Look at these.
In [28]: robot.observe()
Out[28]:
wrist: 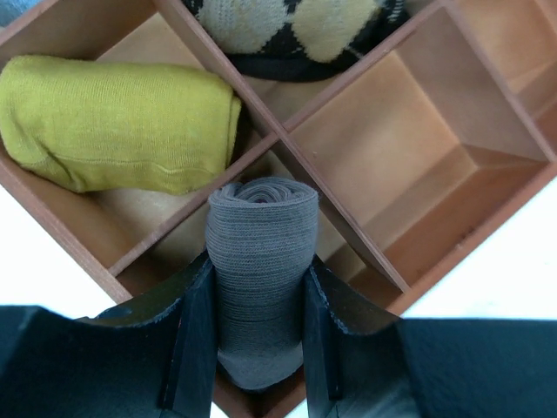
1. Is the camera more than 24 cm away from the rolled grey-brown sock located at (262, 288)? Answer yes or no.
No.
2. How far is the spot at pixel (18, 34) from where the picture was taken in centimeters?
11.7 cm.
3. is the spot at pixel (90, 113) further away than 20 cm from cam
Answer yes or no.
No.
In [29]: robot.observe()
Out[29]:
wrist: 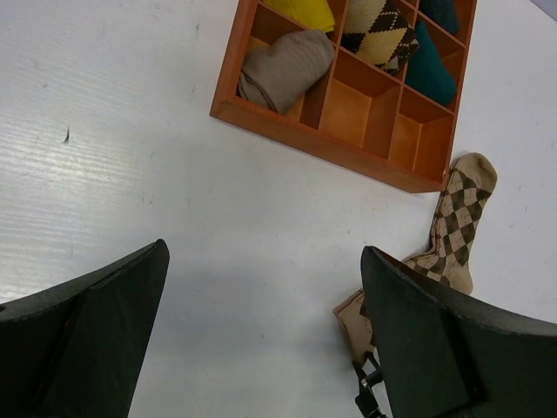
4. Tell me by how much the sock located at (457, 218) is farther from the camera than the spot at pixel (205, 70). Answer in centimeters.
13.4 cm.
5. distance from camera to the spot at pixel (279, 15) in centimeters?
28.6 cm.
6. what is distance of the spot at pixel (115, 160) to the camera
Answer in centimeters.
27.5 cm.
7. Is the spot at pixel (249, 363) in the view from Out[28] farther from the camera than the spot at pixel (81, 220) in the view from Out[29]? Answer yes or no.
No.
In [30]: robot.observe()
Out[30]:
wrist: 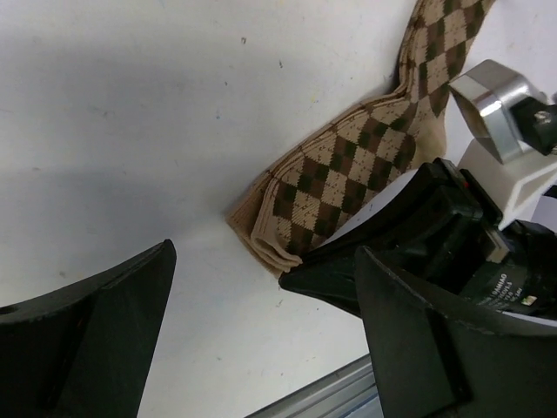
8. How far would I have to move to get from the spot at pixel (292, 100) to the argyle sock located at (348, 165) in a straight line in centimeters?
6.3 cm.
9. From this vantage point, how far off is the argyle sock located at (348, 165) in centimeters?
23.6 cm.
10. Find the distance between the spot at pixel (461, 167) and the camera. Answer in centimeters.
21.5 cm.
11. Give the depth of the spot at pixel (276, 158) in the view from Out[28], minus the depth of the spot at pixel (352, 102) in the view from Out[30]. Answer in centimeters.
-6.8 cm.
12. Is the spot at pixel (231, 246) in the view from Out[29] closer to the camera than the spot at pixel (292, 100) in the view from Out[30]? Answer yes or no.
No.
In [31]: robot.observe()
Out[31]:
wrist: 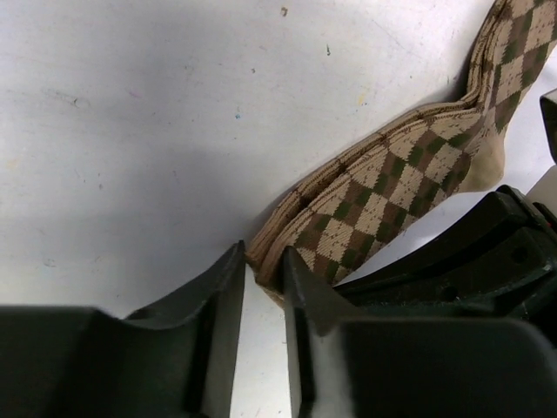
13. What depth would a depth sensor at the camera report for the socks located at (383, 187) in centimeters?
18.1 cm.
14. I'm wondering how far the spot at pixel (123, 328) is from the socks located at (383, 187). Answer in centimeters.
15.9 cm.
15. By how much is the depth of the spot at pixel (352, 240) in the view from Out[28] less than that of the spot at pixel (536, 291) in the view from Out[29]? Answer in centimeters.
38.1 cm.
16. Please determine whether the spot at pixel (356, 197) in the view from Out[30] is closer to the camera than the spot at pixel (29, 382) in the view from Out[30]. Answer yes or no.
No.
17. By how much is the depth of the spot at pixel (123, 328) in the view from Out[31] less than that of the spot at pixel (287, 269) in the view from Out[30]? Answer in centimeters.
18.0 cm.
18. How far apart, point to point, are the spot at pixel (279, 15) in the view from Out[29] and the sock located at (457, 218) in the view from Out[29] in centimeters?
33.0 cm.
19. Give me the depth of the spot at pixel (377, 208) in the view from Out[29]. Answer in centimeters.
39.6 cm.
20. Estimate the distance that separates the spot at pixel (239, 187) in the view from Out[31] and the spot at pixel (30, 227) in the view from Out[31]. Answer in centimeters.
7.4 cm.
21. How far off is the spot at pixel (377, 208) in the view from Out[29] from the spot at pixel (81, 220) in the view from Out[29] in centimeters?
30.0 cm.
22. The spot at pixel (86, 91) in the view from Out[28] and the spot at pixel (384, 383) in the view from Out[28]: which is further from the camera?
The spot at pixel (86, 91) in the view from Out[28].
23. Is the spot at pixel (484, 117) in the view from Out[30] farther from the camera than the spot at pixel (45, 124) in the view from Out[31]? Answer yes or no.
Yes.
